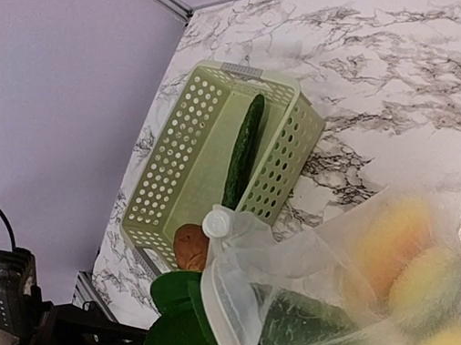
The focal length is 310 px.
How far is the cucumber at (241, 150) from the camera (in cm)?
44.5
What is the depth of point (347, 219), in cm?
32.1
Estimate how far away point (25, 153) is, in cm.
58.0
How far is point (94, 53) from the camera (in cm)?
61.9
